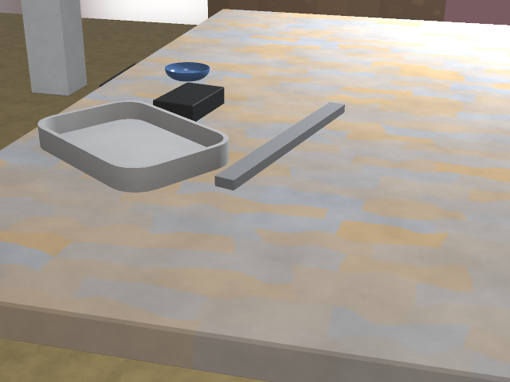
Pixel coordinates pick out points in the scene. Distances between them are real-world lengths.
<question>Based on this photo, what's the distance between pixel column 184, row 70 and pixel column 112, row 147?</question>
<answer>12 inches</answer>
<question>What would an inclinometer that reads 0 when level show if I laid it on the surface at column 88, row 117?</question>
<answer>90°</answer>
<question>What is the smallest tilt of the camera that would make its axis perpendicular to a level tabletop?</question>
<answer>66°</answer>
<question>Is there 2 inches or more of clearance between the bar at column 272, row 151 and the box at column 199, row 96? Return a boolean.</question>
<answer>true</answer>
